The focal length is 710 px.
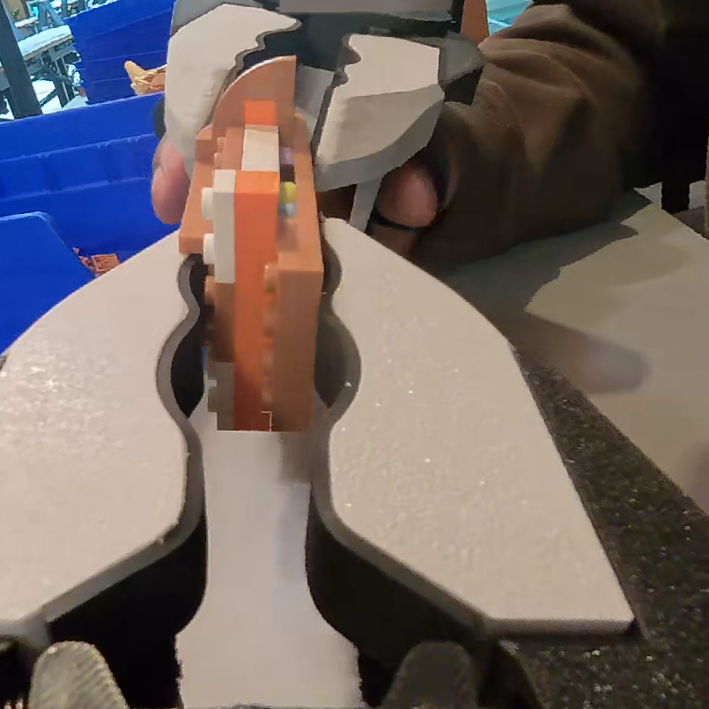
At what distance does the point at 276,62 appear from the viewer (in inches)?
5.01

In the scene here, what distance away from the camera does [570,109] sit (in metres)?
0.350

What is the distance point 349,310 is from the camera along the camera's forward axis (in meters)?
0.103

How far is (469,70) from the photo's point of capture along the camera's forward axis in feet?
0.637

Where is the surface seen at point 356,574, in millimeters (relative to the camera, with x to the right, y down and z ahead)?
(-1, 21, 73)

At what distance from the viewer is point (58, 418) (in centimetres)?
8.1

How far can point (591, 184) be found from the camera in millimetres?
372

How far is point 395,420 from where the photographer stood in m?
0.086

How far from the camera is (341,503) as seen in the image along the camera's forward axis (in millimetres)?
76

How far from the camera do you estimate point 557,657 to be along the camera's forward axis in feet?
0.218
